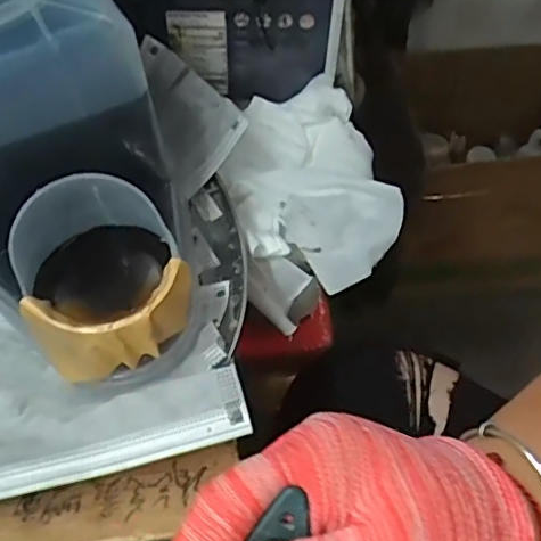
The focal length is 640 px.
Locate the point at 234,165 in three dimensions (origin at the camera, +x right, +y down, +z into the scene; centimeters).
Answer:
(-2.8, -8.1, 49.8)

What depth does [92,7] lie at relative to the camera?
0.339 metres

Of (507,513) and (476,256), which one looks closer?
(507,513)

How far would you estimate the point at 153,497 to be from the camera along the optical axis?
0.380 m

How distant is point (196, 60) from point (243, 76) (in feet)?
0.133

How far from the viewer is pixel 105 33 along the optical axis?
33.3 centimetres

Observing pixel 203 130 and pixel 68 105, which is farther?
pixel 203 130

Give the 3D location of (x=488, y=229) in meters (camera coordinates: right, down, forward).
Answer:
(0.394, -0.074, 1.141)

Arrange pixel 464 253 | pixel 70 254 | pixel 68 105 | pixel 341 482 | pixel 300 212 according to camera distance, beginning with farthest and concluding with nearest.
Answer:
1. pixel 464 253
2. pixel 300 212
3. pixel 70 254
4. pixel 68 105
5. pixel 341 482

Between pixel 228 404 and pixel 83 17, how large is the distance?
220mm

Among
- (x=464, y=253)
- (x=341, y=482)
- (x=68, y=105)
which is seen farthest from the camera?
(x=464, y=253)

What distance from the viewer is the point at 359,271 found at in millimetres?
469

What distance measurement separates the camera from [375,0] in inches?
44.16

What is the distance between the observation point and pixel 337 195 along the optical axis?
491 millimetres

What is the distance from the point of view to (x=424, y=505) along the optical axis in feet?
0.628

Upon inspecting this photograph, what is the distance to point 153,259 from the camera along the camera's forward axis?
393mm

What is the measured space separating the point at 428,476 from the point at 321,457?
35mm

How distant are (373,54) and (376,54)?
0.034 ft

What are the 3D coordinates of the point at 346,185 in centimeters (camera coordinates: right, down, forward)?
(5.9, -6.6, 49.4)

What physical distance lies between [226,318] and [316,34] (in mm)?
251

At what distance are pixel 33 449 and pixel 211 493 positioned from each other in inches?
7.85

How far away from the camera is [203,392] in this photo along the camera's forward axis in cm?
36.3
